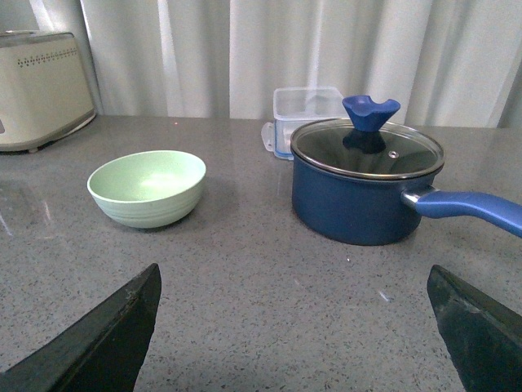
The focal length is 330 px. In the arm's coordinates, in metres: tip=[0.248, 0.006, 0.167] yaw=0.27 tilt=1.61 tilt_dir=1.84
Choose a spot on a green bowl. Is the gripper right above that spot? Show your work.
Green bowl: pixel (148, 189)
Going straight down, the gripper lands: below the picture
Error right in the picture ≈ -0.164 m
Error up in the picture ≈ 0.312 m
Picture right, in the arm's axes = (cos(yaw), sin(yaw)) = (cos(0.27), sin(0.27)) = (0.964, 0.267)
Picture up, in the arm's axes = (-sin(yaw), cos(yaw)) = (-0.267, 0.964)
Move = error right × picture right + error up × picture up = -0.164 × (0.964, 0.267) + 0.312 × (-0.267, 0.964) = (-0.241, 0.257) m
Goal = tip + move = (0.248, 0.006) + (-0.241, 0.257) = (0.007, 0.263) m
Distance to move = √((-0.241)² + 0.257²) = 0.352 m
Lined up (within 0.02 m)? 0.352 ≥ 0.02, so no
